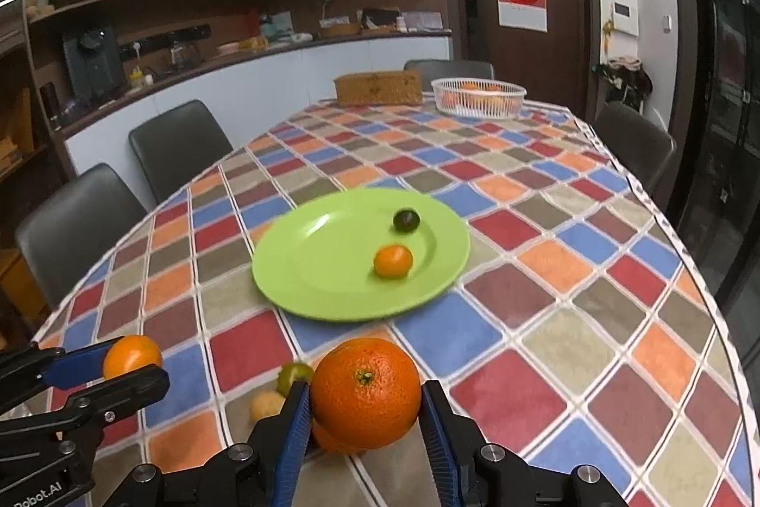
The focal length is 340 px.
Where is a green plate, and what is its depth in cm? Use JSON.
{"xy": [313, 259], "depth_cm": 34.2}
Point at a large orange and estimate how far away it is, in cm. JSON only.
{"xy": [365, 389], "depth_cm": 10.6}
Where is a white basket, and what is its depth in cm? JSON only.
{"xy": [452, 99], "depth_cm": 72.3}
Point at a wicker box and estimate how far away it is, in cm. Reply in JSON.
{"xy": [365, 87], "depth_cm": 84.5}
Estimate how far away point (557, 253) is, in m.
0.317
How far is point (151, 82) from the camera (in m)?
1.070
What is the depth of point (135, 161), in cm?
86.5
